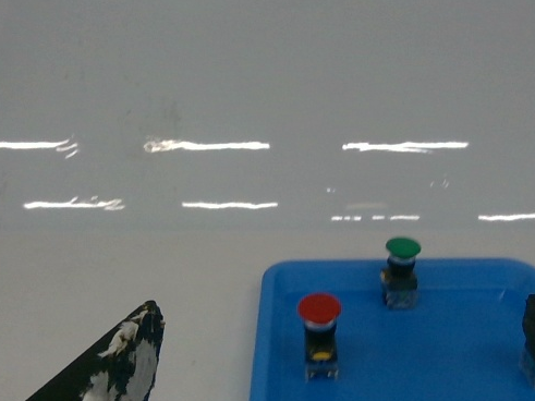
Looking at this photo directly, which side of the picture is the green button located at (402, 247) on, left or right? Right.
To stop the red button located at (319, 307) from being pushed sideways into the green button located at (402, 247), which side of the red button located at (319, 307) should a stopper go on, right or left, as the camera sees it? Right.
